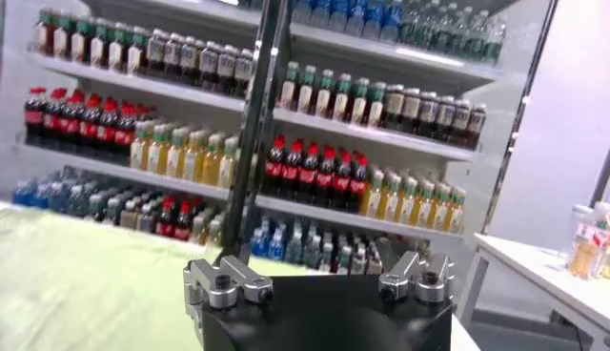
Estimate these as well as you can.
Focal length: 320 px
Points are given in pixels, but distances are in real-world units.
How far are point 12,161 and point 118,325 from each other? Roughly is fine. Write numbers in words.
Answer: One hundred thirty-nine centimetres.
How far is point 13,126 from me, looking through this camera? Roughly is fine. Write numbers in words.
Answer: One hundred twenty-six centimetres.
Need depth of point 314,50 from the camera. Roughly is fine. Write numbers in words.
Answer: One hundred thirty-nine centimetres.
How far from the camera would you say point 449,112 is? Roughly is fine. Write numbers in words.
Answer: One hundred twenty-eight centimetres.
